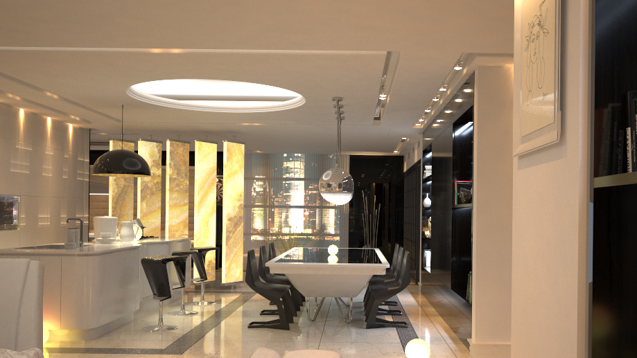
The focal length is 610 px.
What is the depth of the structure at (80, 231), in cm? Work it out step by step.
Endpoints: (67, 218), (82, 246)
Physical span ≈ 34.1 cm
Span in pixels = √((82 − 67)² + (246 − 218)²) = 32 px
Distance from the camera = focal length × physical span / span in pixels = 610 × 34.1 / 32 = 650.0 cm
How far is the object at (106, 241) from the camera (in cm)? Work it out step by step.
Endpoints: (94, 242), (118, 241)
Physical span ≈ 28.2 cm
Span in pixels = √((118 − 94)² + (242 − 241)²) = 24 px
Distance from the camera = focal length × physical span / span in pixels = 610 × 28.2 / 24 = 716.8 cm
